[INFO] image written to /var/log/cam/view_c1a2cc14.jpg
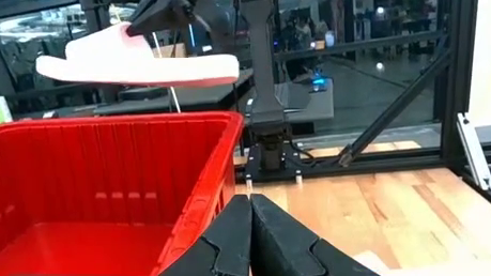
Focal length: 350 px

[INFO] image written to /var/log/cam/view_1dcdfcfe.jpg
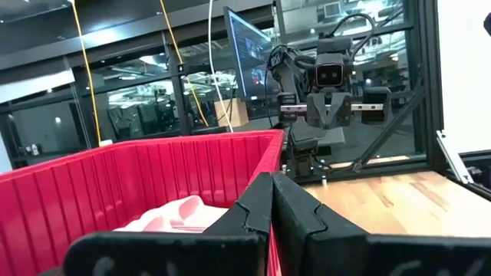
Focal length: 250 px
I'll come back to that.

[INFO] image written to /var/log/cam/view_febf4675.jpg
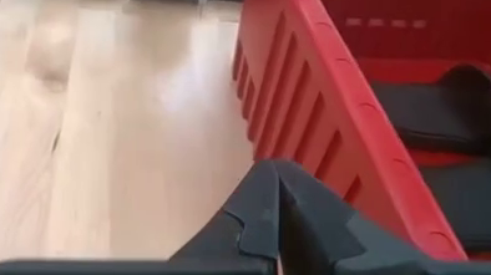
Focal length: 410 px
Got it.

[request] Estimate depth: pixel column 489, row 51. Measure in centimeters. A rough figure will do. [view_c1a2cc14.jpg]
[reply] 67 cm
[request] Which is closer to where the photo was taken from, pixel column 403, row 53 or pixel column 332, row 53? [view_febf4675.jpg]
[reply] Pixel column 332, row 53
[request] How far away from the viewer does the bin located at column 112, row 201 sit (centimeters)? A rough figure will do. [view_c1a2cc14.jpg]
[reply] 61 cm
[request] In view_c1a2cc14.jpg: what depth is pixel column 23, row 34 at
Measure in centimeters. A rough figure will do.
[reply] 327 cm
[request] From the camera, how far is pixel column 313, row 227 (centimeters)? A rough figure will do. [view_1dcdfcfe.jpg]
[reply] 6 cm
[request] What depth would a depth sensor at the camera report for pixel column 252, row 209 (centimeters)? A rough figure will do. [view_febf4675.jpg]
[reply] 8 cm
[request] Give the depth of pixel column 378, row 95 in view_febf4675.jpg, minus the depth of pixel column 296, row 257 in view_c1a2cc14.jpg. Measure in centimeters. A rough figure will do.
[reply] 40 cm
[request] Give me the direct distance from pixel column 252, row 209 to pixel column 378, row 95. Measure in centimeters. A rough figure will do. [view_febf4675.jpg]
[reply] 42 cm
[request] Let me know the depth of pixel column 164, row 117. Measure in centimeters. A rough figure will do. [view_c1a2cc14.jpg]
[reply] 57 cm
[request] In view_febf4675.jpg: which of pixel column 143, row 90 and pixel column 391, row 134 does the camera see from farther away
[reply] Pixel column 143, row 90
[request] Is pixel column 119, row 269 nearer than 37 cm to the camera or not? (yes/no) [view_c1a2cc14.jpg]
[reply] No
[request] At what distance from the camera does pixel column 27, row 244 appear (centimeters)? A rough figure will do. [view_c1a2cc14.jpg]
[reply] 57 cm
